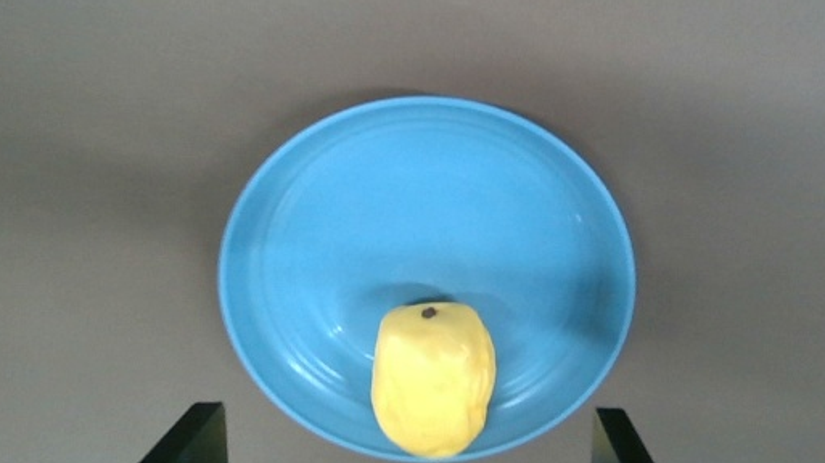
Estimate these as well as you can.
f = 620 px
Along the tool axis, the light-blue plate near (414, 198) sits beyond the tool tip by 14.4 cm.
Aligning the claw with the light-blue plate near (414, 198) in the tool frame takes 0.8 cm to the left and 4.0 cm up.
